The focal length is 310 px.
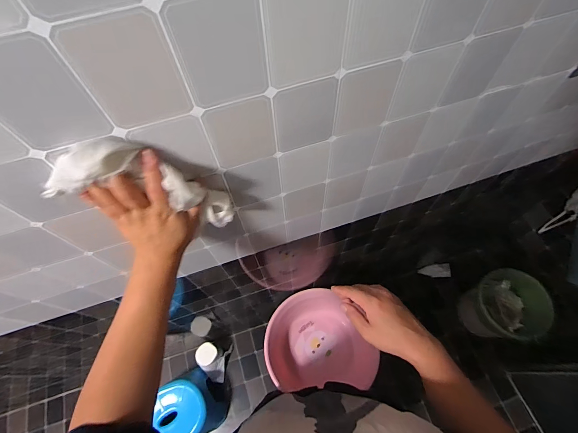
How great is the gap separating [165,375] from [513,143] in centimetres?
142.6

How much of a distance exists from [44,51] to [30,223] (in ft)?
0.726

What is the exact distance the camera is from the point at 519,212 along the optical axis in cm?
115.6

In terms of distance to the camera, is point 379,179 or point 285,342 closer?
point 379,179

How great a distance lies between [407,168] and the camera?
54.9 centimetres

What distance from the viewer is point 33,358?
1.285m

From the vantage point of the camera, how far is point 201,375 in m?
1.249

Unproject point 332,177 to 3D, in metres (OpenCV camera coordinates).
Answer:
(0.069, -0.062, 0.491)

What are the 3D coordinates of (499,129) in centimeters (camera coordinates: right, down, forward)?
(36.5, -15.1, 53.6)

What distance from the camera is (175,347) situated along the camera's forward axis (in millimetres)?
1343

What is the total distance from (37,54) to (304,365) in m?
1.071

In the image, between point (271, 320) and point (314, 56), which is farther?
point (271, 320)

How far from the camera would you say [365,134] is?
42.8 centimetres

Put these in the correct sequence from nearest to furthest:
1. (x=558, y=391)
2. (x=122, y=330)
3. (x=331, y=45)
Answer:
(x=331, y=45) → (x=122, y=330) → (x=558, y=391)

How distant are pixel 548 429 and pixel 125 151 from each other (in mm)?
1724

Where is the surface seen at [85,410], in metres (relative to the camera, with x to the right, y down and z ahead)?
(-0.217, 0.207, 0.329)

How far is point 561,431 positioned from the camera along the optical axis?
1162 millimetres

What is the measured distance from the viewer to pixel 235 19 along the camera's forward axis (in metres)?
0.241

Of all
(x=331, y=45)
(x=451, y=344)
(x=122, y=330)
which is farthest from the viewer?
(x=451, y=344)

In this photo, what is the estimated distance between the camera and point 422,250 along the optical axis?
1.602m

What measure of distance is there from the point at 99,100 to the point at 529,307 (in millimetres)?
1560

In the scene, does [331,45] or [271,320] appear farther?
[271,320]

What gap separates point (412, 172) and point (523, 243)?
3.134 feet
